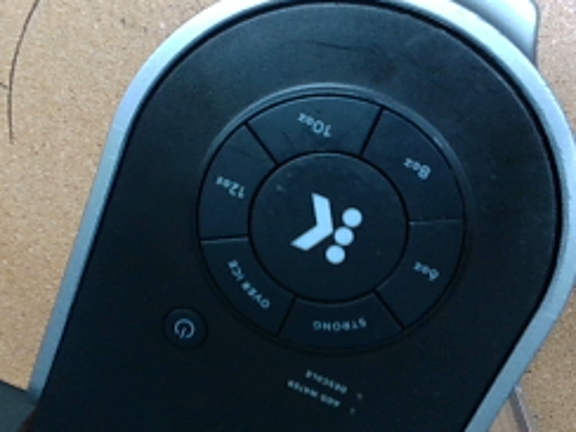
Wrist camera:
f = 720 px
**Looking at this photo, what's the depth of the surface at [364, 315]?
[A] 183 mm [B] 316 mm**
[A] 183 mm

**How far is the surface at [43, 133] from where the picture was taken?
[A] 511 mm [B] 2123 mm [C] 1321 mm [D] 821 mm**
[A] 511 mm

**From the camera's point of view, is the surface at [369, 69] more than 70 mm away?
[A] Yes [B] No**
[A] Yes

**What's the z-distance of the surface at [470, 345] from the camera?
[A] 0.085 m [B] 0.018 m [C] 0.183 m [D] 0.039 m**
[C] 0.183 m

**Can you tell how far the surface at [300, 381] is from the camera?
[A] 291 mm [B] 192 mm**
[B] 192 mm

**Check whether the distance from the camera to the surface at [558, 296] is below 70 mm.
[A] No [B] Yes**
[A] No

